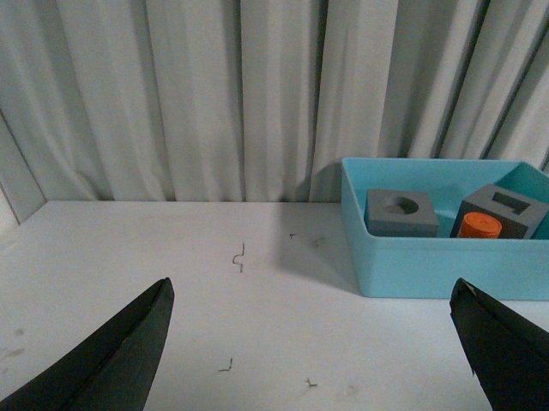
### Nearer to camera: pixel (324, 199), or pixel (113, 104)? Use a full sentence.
Between pixel (324, 199) and pixel (113, 104), the one closer to the camera is pixel (113, 104).

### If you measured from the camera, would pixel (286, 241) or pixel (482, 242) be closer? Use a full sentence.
Comparing pixel (286, 241) with pixel (482, 242), the nearer to the camera is pixel (482, 242).

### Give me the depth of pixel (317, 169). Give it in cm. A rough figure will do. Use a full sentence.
The photo places pixel (317, 169) at a depth of 62 centimetres.

